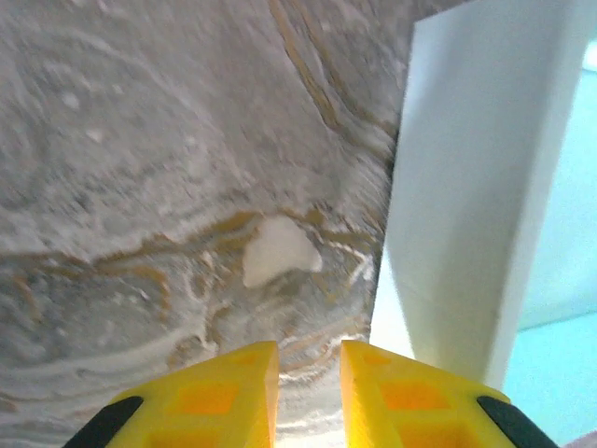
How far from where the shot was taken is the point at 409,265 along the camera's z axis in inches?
3.76

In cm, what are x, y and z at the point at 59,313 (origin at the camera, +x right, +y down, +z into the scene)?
(-5.1, 1.8, 7.5)

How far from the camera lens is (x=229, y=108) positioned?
78 mm

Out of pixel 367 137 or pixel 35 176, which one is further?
pixel 367 137

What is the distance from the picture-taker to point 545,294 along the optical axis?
0.477 ft

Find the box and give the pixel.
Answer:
(466,187)

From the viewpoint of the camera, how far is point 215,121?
0.078 metres

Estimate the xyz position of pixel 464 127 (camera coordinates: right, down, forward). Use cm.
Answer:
(3.2, -1.9, 7.1)

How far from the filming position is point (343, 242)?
0.330ft

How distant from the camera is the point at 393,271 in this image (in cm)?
10.1

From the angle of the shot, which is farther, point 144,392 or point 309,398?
point 309,398

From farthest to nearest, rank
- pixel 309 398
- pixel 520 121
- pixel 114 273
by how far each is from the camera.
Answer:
pixel 309 398, pixel 114 273, pixel 520 121

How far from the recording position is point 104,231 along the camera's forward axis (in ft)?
0.245

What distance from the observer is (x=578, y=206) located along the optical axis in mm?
135

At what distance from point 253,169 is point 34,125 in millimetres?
42

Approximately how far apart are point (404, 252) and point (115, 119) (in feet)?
0.242

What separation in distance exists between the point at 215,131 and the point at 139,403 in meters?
0.054

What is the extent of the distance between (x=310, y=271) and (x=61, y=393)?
64 millimetres
